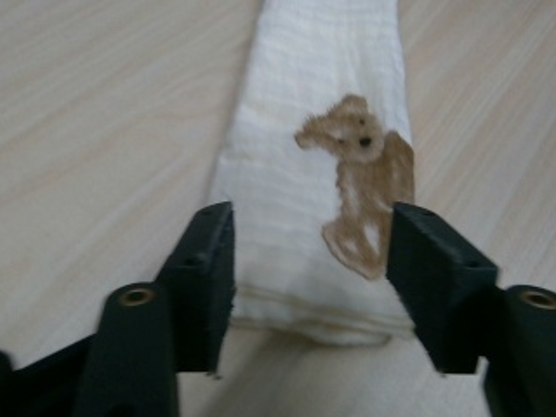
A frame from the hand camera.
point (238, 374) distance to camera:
12.6 cm.
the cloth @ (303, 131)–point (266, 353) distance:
9.8 cm.
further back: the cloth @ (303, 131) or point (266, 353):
The cloth @ (303, 131).
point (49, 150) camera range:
16.3 cm.
